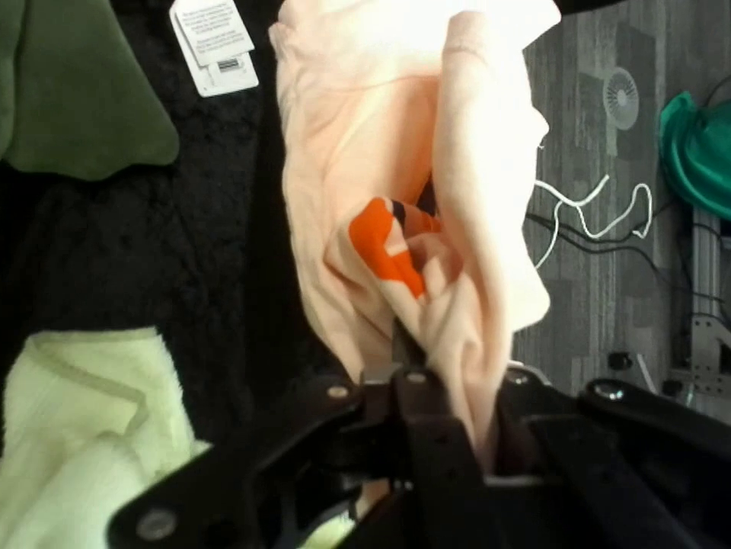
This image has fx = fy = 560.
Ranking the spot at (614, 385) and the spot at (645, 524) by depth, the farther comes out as the spot at (614, 385).
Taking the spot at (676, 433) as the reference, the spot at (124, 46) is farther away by 9.6 centimetres.
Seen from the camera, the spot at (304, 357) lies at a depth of 28.7 centimetres.
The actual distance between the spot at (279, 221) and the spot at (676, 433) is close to 20.6 centimetres.
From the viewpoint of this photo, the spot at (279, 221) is 27.9 centimetres away.
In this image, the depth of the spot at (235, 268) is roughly 26.5 centimetres.
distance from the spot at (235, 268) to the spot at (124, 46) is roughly 10.5 centimetres
